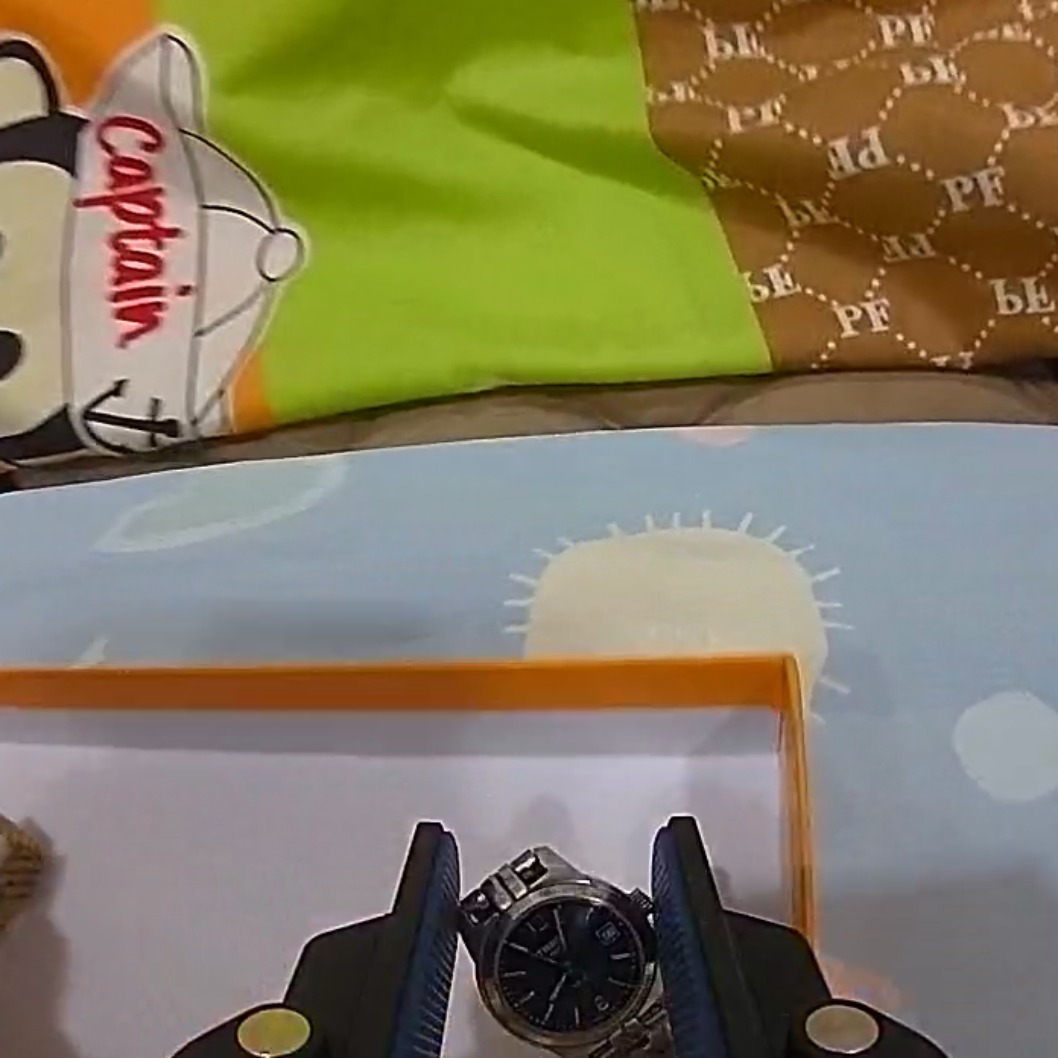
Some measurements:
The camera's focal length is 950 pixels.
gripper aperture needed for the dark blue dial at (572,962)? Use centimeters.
1.7
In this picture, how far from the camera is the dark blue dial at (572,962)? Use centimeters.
10.8
